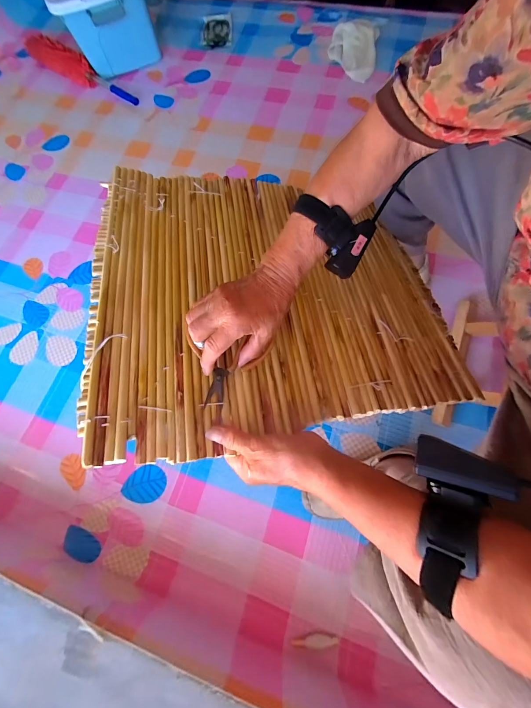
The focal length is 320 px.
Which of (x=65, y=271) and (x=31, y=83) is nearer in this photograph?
(x=65, y=271)

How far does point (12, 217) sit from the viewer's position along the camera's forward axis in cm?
83.7

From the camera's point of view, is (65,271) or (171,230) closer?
(171,230)

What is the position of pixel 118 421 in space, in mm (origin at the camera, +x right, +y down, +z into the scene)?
(-146, 61, 330)

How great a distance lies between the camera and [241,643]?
602 millimetres

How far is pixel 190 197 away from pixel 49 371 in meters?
0.54

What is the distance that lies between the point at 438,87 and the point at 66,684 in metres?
0.78

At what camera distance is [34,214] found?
0.84 m

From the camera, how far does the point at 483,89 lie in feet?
0.66

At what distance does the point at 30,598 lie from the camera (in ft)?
1.73

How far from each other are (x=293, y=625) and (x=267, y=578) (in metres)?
0.07

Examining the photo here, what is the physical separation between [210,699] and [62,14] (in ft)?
4.86

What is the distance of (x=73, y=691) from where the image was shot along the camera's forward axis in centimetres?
48.4

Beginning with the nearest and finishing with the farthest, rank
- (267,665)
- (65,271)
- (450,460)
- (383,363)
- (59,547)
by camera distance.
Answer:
(450,460), (383,363), (267,665), (59,547), (65,271)

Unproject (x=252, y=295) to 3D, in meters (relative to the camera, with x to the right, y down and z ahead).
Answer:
(-0.014, -0.066, 0.327)

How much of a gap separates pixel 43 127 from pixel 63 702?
1.32m

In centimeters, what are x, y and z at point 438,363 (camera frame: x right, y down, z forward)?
(23.2, 0.6, 43.3)

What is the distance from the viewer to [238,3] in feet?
2.96

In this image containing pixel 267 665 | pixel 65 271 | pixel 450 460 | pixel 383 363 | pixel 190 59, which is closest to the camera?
pixel 450 460

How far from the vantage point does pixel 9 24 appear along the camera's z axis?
96.3 cm

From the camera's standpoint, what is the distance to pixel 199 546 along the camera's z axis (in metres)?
0.67

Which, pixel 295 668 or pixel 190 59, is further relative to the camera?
pixel 190 59

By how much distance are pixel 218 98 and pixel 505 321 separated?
1012 millimetres
